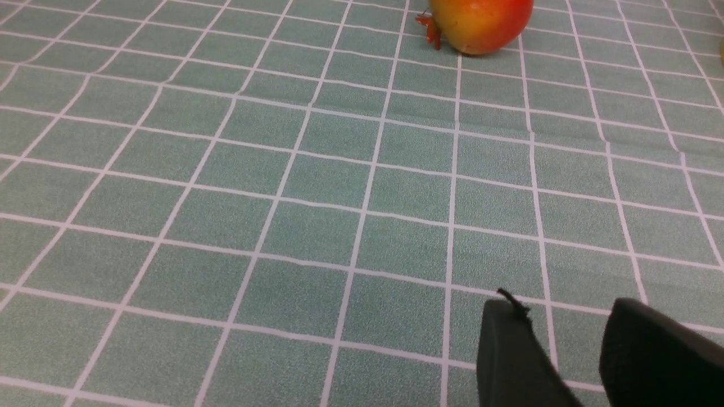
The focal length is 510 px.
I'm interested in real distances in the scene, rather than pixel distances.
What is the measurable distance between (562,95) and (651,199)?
0.105 metres

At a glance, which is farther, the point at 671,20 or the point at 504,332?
the point at 671,20

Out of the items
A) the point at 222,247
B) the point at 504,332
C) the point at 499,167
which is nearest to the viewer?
the point at 504,332

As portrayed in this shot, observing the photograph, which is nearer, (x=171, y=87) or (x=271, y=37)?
(x=171, y=87)

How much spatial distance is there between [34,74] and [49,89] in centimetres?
2.2

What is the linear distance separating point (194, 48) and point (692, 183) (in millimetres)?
348

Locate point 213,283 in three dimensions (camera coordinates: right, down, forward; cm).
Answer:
(-7.2, 3.5, 24.5)

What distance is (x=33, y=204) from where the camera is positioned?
26.7 cm

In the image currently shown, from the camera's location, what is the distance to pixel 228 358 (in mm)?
220

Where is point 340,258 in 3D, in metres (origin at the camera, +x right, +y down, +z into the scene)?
(-0.012, 0.025, 0.260)

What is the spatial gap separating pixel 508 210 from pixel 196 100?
21.0 cm

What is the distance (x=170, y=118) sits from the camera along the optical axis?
322 millimetres

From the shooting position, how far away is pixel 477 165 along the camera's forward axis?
313mm

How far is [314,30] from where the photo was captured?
40.7cm

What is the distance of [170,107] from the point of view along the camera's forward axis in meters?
0.330

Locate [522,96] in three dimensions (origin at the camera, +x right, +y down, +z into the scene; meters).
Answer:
(0.113, -0.081, 0.366)

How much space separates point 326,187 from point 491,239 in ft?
0.316

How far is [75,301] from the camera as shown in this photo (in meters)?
0.232

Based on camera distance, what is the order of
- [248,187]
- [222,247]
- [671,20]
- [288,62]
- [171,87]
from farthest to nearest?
[671,20], [288,62], [171,87], [248,187], [222,247]

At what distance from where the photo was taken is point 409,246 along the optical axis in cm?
26.8

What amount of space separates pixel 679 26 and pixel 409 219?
14.09 inches

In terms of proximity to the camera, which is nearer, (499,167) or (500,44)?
(499,167)

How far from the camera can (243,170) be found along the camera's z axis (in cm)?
29.7
